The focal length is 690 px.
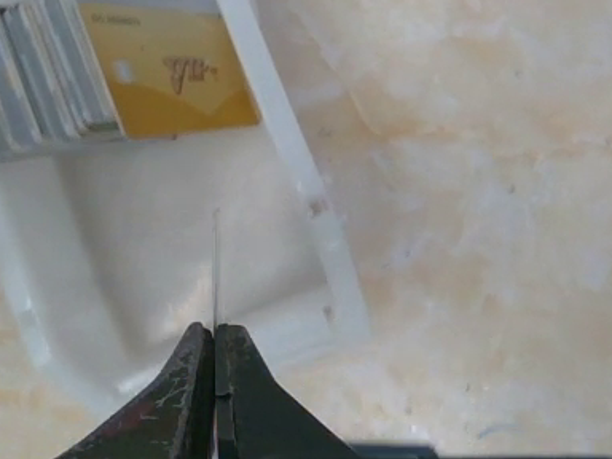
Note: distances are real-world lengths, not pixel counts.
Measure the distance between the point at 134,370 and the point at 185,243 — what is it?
63 mm

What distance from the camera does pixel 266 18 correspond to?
0.320 m

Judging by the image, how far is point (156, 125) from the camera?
261mm

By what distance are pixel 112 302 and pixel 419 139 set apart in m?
0.161

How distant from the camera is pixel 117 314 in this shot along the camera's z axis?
31.7cm

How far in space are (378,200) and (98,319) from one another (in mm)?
138

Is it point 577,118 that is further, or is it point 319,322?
point 577,118

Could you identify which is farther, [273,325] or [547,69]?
[547,69]

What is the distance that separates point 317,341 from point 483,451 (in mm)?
102

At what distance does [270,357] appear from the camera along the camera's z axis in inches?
10.97

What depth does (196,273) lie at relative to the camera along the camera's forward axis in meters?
0.318

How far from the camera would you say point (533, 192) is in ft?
1.052

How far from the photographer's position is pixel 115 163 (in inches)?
12.51

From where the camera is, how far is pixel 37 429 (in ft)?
1.038

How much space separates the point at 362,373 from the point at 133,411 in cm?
23.5

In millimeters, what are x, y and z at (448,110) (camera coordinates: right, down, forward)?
(64, -54, 321)

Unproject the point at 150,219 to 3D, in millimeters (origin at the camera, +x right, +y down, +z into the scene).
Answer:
(-73, -5, 318)

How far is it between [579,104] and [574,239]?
0.199ft

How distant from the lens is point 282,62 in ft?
1.050

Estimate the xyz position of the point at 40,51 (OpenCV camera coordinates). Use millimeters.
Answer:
(-97, -65, 243)
